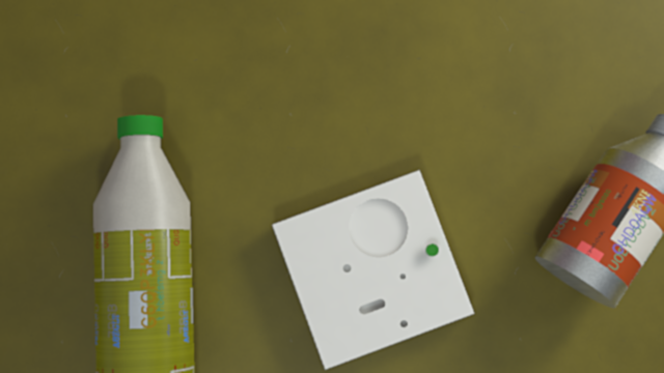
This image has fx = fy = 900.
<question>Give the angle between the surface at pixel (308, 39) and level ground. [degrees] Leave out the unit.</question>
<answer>0</answer>
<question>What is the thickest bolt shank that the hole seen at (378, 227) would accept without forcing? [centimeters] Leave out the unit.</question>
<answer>4.0</answer>
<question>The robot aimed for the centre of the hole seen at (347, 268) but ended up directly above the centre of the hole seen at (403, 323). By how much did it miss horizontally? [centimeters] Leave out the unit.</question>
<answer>5.3</answer>
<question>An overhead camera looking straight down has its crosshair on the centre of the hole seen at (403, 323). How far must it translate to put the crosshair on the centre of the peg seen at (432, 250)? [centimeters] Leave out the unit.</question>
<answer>5.3</answer>
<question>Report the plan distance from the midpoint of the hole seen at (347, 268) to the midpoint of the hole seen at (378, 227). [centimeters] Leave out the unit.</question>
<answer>3.5</answer>
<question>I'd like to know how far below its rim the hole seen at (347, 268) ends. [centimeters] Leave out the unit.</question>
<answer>0.3</answer>
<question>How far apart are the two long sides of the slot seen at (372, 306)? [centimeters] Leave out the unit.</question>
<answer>0.6</answer>
